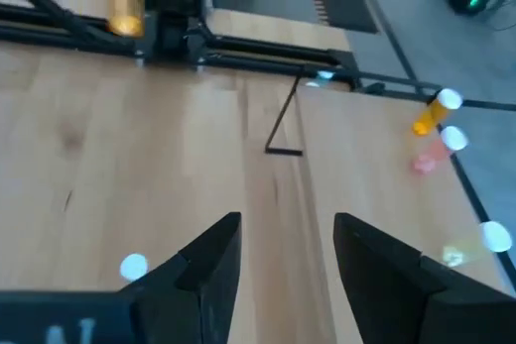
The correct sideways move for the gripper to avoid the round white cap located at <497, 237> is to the left.
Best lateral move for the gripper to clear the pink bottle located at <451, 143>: left.
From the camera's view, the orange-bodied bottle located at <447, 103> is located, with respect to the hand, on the right.
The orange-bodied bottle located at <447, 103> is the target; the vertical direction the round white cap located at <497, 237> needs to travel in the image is up.
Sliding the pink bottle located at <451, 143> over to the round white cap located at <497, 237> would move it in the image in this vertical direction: down.
